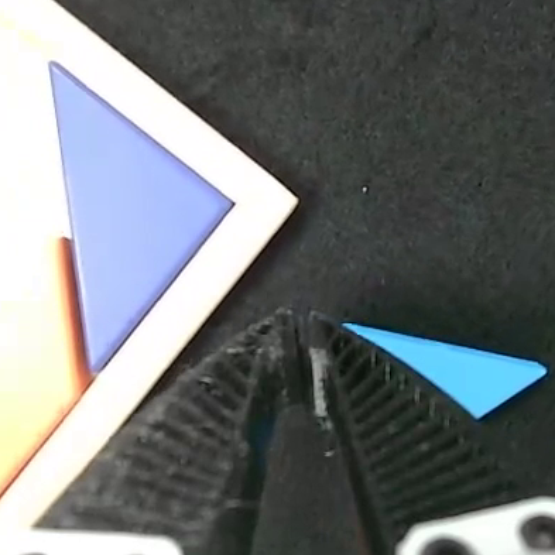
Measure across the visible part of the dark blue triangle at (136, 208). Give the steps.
Real size ≈ 3.4 cm
Edge pixels: (71, 217), (225, 197)
Size in the image = sqrt((225 - 71)^2 + (217 - 197)^2) = 155 px
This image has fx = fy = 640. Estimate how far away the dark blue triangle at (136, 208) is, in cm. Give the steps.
Distance = focal length * real size / size in the image = 640 * 3.4 / 155 = 14.0 cm
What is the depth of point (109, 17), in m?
0.144
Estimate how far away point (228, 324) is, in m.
0.150
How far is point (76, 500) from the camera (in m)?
0.084
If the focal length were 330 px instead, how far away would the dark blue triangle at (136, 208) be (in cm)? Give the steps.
Distance = focal length * real size / size in the image = 330 * 3.4 / 155 = 7.2 cm
